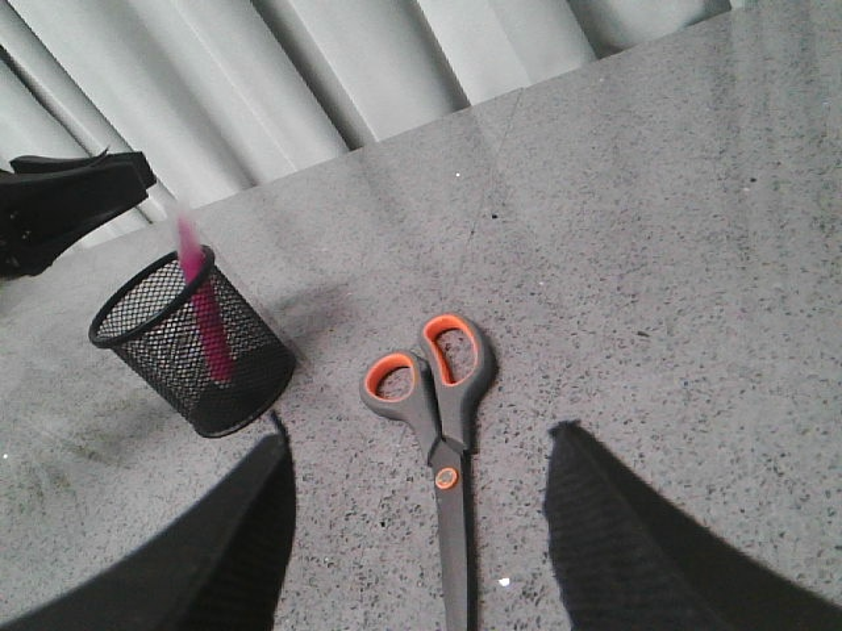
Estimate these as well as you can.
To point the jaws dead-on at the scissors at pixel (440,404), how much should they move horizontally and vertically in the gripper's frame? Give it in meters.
right 0.009, down 0.095
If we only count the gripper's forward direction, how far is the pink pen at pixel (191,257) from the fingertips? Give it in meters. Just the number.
0.309
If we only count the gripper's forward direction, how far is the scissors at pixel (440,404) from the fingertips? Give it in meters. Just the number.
0.192
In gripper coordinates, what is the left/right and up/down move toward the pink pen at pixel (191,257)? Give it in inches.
left 5.9, down 2.0
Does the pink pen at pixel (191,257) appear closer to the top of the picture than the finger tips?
yes
